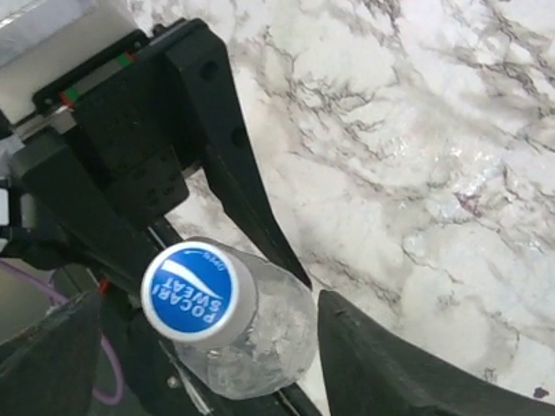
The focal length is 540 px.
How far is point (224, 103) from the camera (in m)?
0.21
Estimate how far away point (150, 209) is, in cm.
26.5
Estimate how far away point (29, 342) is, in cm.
10.4
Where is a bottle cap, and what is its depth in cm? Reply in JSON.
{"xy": [198, 290], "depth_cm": 15.1}
